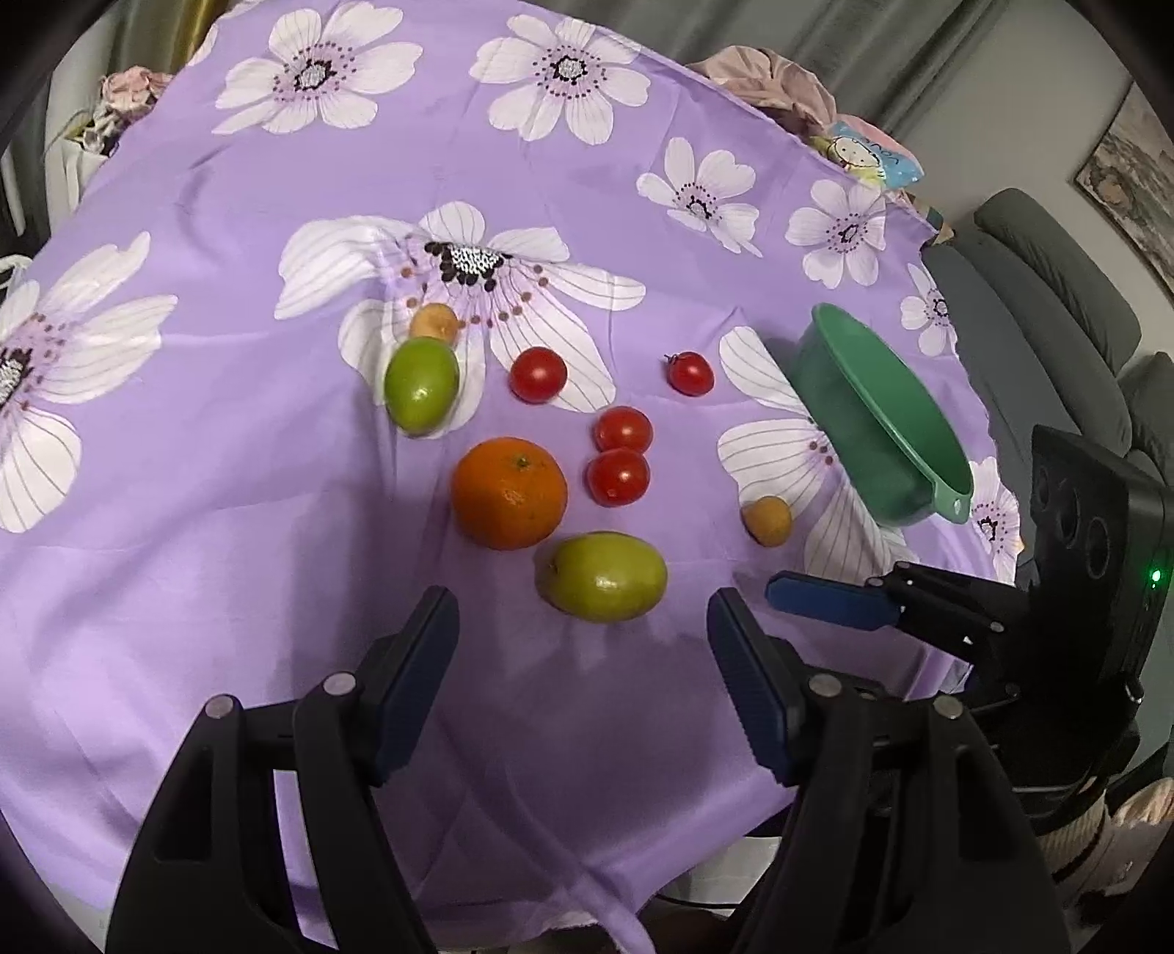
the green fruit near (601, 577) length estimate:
0.046 metres.
